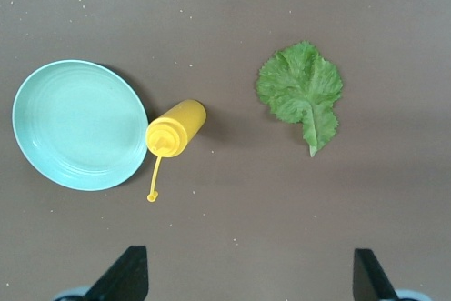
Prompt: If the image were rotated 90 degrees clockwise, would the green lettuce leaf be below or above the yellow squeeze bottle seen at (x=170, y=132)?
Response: below

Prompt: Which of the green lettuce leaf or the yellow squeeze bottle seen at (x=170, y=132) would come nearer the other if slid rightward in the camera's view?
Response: the yellow squeeze bottle

